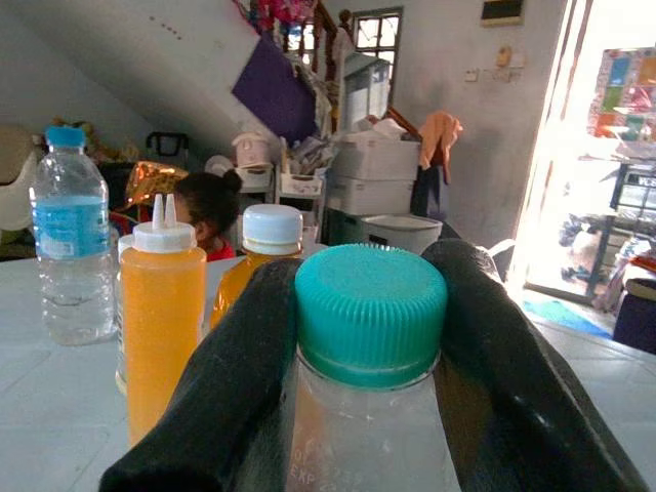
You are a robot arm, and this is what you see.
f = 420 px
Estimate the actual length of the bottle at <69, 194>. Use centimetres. about 20.9 centimetres
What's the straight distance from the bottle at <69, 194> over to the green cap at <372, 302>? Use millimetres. about 404 millimetres
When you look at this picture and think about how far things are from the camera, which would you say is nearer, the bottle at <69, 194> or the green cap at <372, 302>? the green cap
